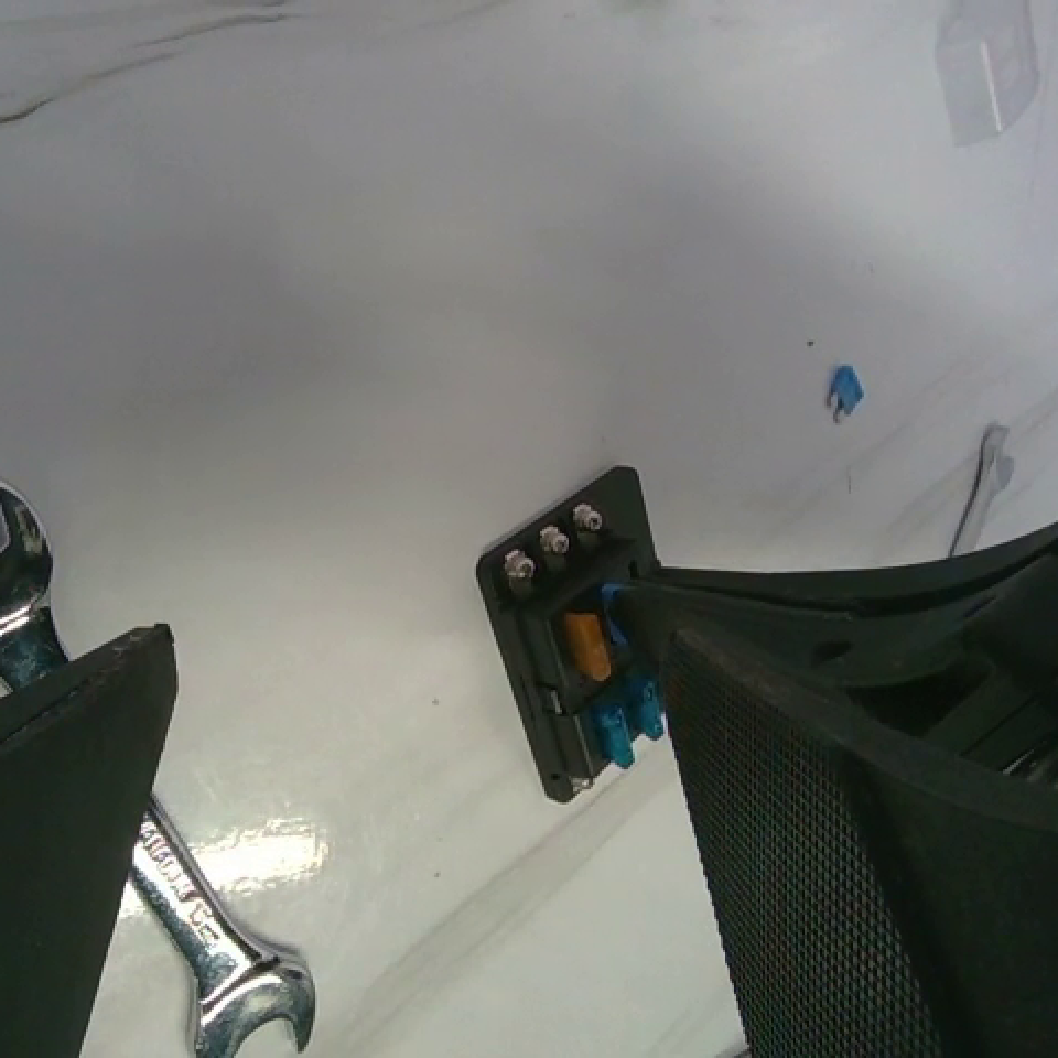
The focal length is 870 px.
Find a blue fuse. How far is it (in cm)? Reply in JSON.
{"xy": [609, 721], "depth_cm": 24.7}
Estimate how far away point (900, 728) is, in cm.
14.3
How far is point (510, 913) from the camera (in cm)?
26.2
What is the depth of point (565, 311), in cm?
25.5
